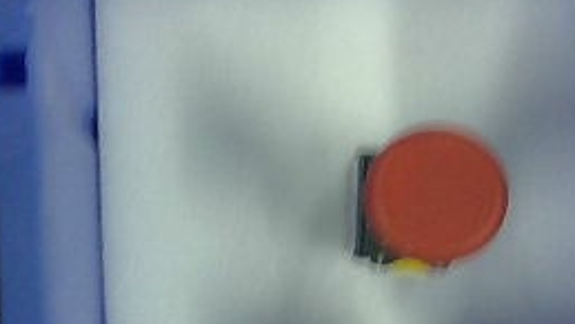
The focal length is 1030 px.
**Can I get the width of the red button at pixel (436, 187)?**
about 1.5 inches

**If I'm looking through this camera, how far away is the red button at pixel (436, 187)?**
about 10.7 inches

